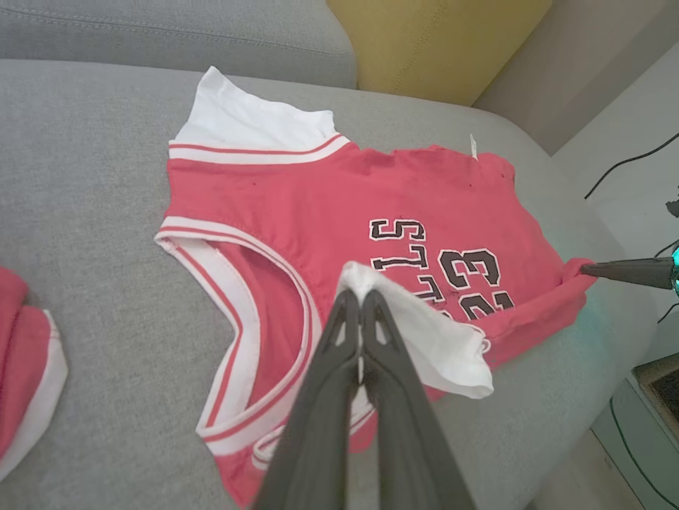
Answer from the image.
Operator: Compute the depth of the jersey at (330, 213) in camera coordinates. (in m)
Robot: The depth is 0.293 metres.
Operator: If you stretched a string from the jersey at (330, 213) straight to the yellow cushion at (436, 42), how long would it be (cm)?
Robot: About 50.2 centimetres apart.
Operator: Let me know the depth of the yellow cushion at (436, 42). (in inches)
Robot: Roughly 24.2 inches.
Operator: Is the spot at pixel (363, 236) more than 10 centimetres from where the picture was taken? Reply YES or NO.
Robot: YES
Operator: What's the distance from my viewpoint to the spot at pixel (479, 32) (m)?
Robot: That's 0.626 metres.
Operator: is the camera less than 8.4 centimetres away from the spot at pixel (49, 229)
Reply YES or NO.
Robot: NO
